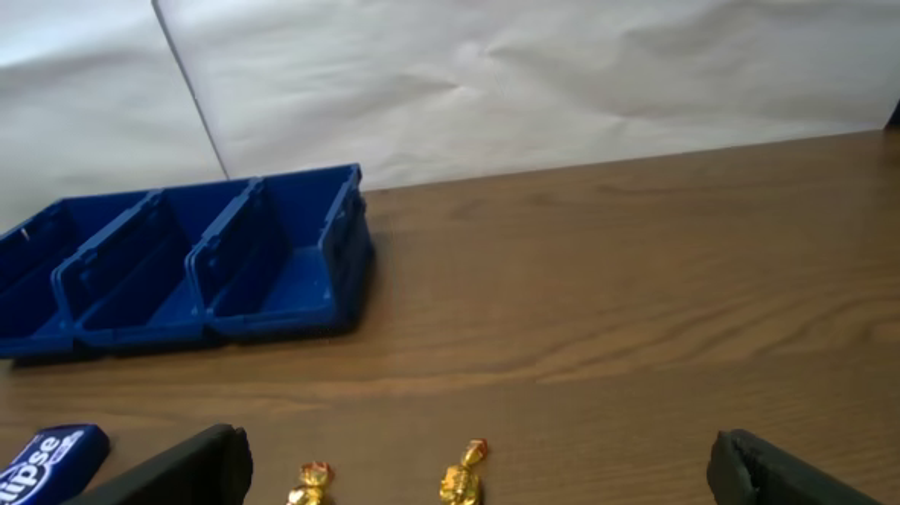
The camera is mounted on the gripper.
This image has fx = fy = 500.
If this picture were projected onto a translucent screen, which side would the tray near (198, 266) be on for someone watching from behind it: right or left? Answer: Right.
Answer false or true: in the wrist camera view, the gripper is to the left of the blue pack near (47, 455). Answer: False.
